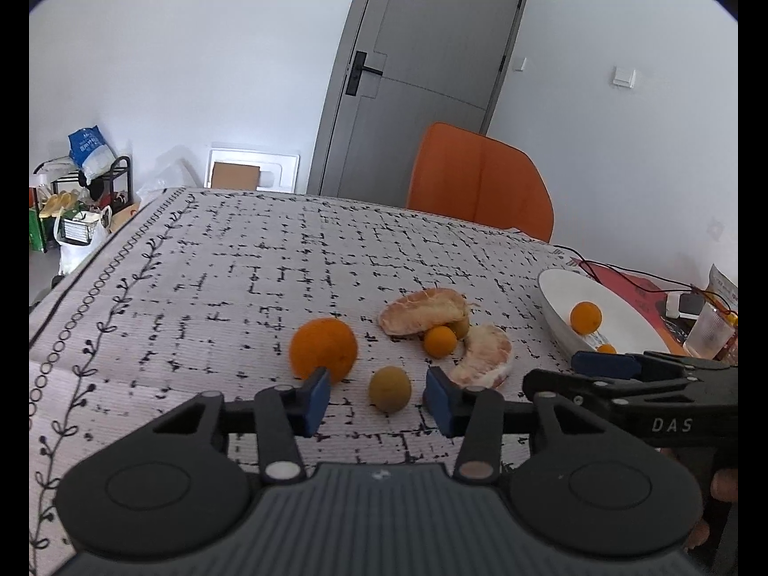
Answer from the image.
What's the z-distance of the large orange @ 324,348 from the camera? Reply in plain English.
It's roughly 18.1 cm from the lens.

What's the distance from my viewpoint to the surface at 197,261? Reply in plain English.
26.5 cm, roughly.

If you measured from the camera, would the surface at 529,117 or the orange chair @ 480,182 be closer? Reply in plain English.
The orange chair @ 480,182 is closest.

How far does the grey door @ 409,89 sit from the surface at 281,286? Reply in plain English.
It comes to 155.4 cm.

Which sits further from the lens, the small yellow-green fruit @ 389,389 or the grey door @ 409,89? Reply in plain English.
Probably the grey door.

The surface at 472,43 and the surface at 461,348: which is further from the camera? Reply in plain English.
The surface at 472,43 sits farther back.

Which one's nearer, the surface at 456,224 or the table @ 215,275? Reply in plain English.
The table @ 215,275, by the look of it.

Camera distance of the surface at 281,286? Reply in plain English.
I'd say 26.4 cm.

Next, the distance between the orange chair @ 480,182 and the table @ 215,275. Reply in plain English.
74.6 cm or so.

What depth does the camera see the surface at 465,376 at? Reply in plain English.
Depth: 21.8 cm.

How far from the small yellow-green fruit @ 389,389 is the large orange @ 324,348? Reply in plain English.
Close to 4.5 cm.

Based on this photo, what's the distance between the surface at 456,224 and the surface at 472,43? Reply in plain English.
It's about 147.7 cm.

